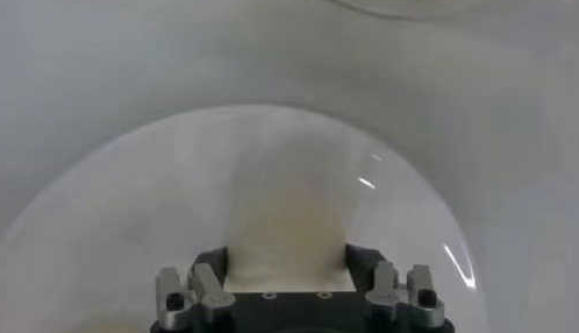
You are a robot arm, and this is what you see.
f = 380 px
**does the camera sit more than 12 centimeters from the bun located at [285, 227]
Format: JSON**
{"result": true}

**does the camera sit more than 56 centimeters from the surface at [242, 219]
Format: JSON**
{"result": false}

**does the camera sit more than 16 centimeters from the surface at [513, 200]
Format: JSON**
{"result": true}

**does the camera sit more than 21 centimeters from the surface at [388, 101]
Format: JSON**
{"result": true}

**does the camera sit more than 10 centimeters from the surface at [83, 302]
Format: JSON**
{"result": true}

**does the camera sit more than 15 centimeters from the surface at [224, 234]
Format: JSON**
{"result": true}

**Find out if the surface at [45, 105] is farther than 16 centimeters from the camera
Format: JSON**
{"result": true}

